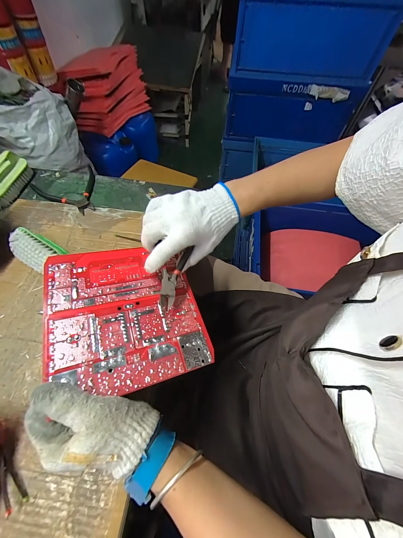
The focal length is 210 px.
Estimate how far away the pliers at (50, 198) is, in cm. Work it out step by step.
Edges: (29, 186), (94, 186)
Real size across the view: about 13.8 cm
Size in the image = 94 - 29 = 65 px
Depth = focal length * real size / size in the image = 210 * 13.8 / 65 = 44.6 cm
